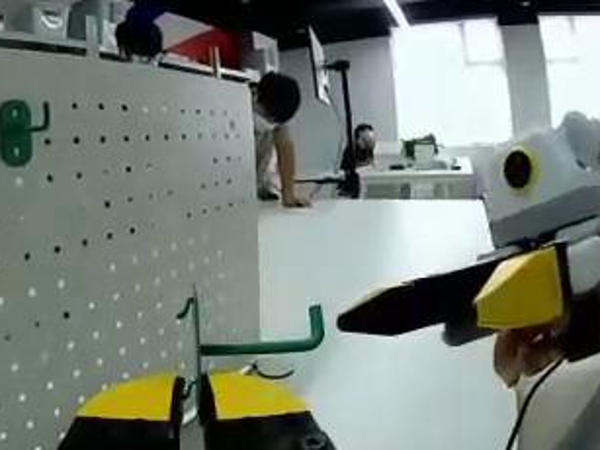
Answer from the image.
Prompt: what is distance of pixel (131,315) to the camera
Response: 33.0 centimeters

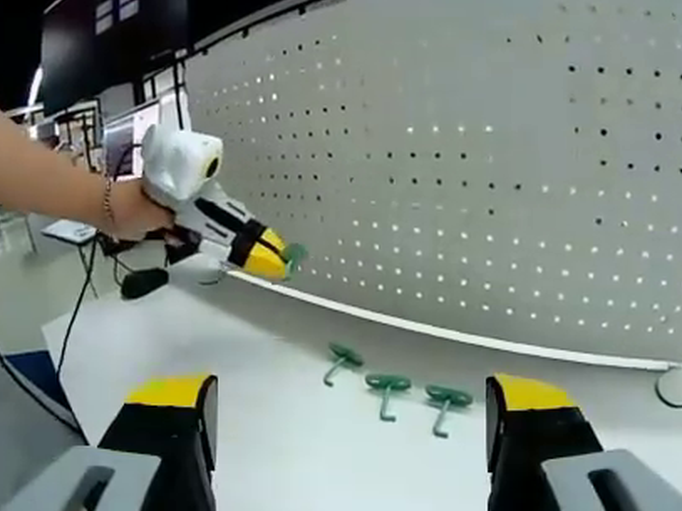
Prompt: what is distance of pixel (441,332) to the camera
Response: 39.2 centimeters

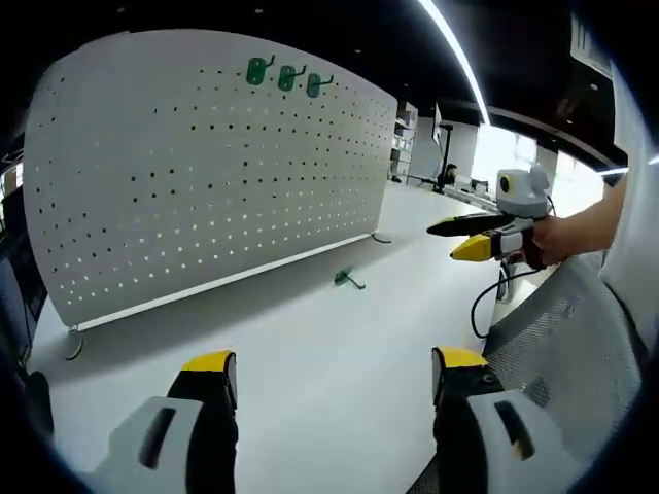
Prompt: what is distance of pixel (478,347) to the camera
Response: 24.0 centimeters

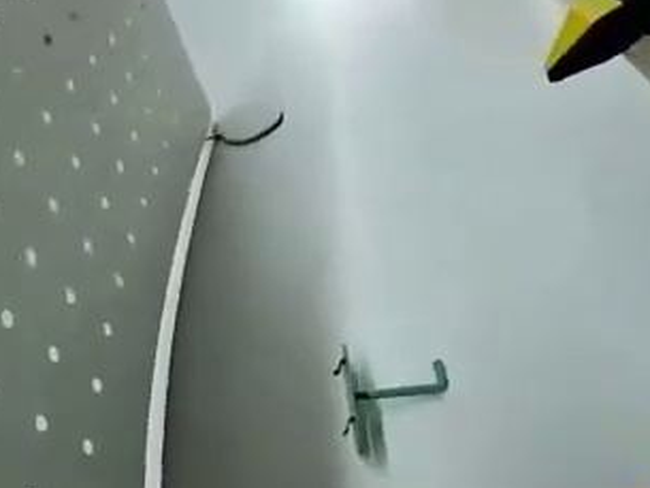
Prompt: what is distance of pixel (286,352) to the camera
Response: 20.6 centimeters

